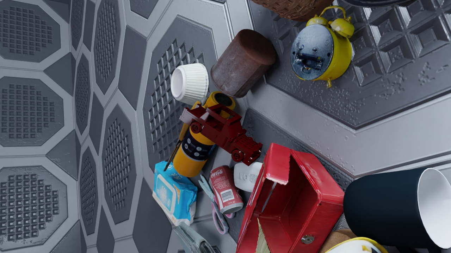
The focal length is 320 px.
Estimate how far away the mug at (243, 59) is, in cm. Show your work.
Edges: (265, 37), (219, 90)
True size across the view: about 13.8 cm
Size in pixels = sqrt((265 - 219)^2 + (90 - 37)^2) = 70 px
Distance = focal length * true size / size in pixels = 320 * 13.8 / 70 = 63.1 cm
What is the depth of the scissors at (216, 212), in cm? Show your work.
Edges: (200, 174), (226, 233)
True size across the view: about 15.8 cm
Size in pixels = sqrt((226 - 200)^2 + (233 - 174)^2) = 64 px
Distance = focal length * true size / size in pixels = 320 * 15.8 / 64 = 79.0 cm
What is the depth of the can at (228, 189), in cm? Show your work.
Edges: (217, 167), (233, 213)
True size across the view: about 10.6 cm
Size in pixels = sqrt((233 - 217)^2 + (213 - 167)^2) = 49 px
Distance = focal length * true size / size in pixels = 320 * 10.6 / 49 = 69.2 cm
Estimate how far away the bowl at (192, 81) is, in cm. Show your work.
Edges: (191, 63), (191, 105)
True size across the view: about 11.0 cm
Size in pixels = 105 - 63 = 42 px
Distance = focal length * true size / size in pixels = 320 * 11.0 / 42 = 83.8 cm
